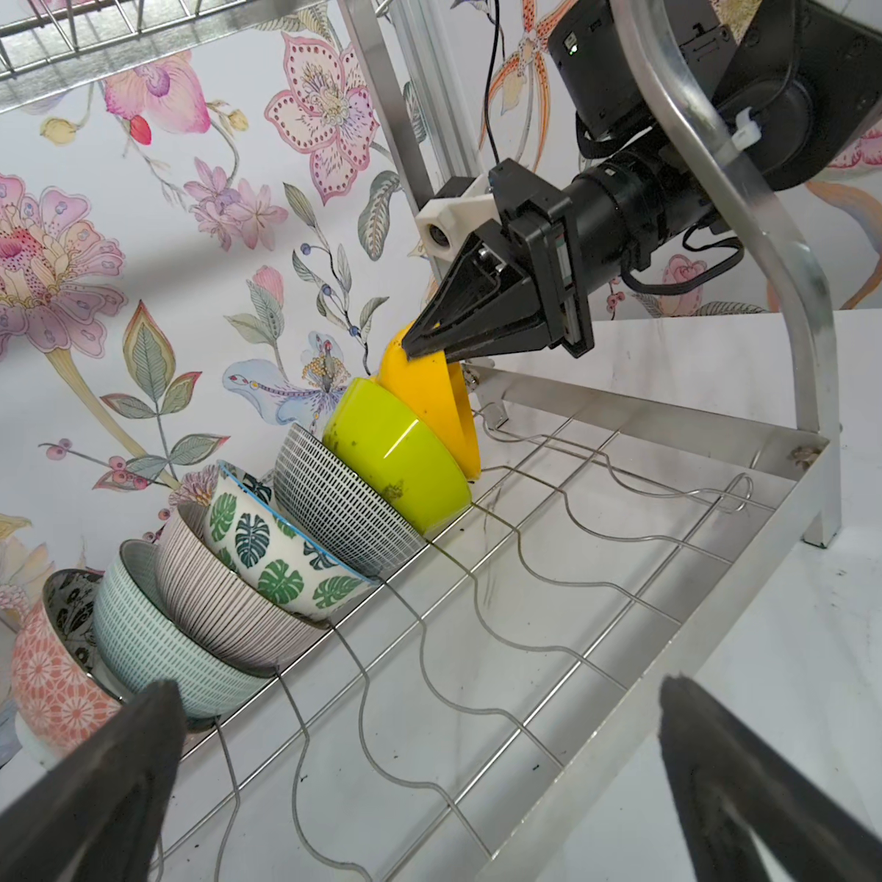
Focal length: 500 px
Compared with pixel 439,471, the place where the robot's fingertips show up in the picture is lower.
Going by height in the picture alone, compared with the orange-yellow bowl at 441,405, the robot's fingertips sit lower.
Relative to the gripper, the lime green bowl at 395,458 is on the left.
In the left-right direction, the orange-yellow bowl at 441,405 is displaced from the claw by 1.5 cm right.
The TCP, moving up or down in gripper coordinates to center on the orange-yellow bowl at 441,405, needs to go 3.7 cm down.
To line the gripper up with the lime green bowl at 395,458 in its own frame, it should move 1.3 cm left and 6.1 cm down.
